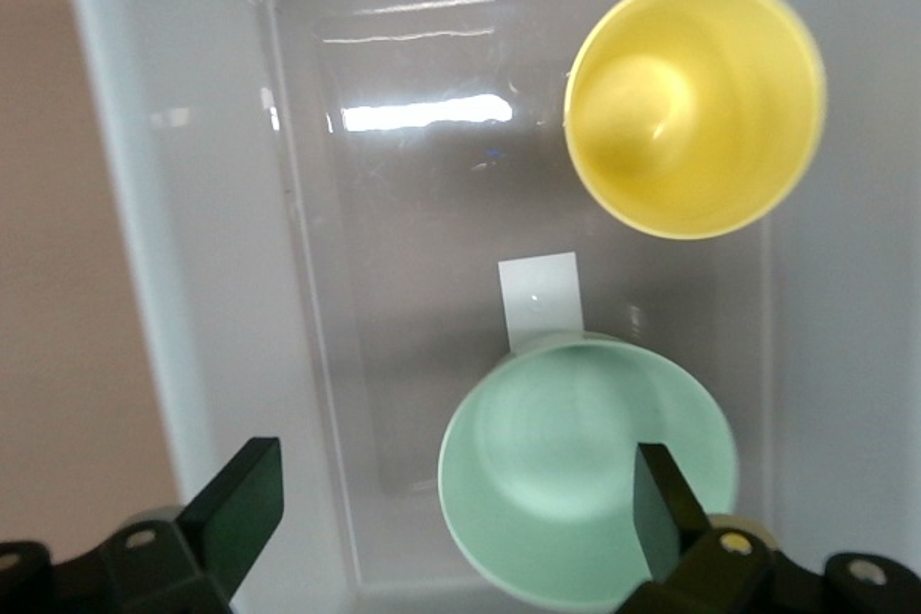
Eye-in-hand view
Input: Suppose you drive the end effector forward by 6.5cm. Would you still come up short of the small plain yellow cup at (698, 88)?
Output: yes
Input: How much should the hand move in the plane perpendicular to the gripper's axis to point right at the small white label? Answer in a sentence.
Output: That's 3cm right and 4cm up.
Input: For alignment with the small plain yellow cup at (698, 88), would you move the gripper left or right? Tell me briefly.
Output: Right, as far as I can tell.
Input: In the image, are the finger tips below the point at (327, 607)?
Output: No.
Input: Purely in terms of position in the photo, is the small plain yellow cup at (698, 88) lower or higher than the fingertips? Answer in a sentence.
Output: The small plain yellow cup at (698, 88) is higher in the photo.
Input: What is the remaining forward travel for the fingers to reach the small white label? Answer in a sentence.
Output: It's 12cm.
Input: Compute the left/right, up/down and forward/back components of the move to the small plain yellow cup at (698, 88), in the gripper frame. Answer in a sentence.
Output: The gripper should go 9cm right, 12cm up and 9cm forward.
